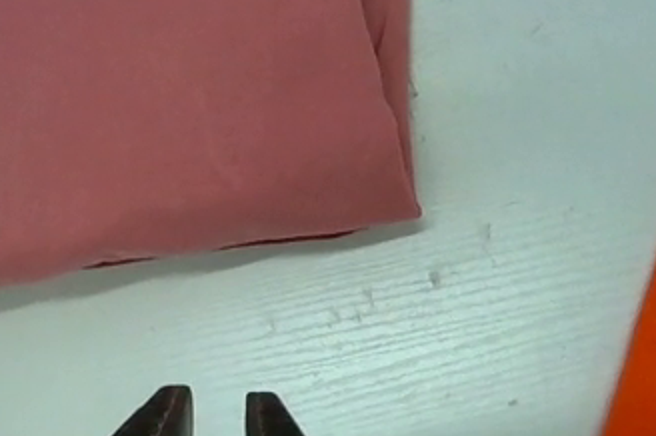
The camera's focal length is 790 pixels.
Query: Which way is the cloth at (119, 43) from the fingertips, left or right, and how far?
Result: Left by 5.0 cm.
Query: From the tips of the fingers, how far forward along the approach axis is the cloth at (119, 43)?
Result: 21.8 cm.
